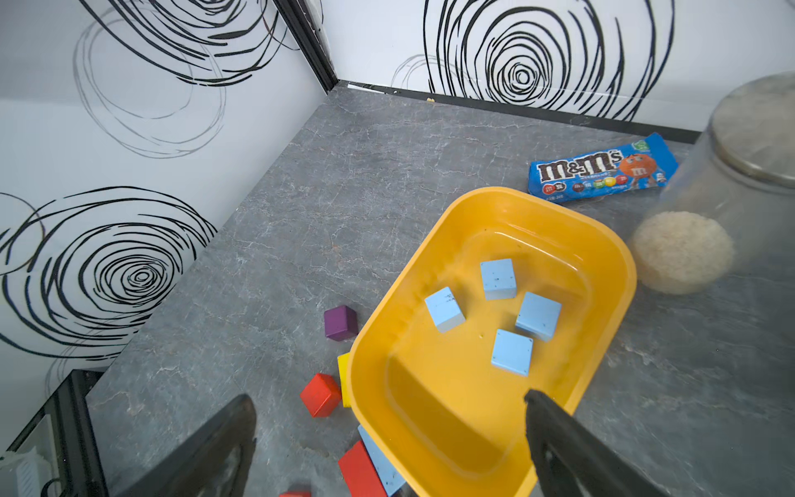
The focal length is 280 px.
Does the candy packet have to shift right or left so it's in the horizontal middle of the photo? left
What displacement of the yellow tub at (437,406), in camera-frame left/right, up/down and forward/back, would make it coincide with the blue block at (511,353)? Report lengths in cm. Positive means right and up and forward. 6.0, 5.9, -2.9
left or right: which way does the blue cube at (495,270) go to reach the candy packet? right
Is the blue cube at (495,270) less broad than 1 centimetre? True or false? false
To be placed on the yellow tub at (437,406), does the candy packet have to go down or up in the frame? down
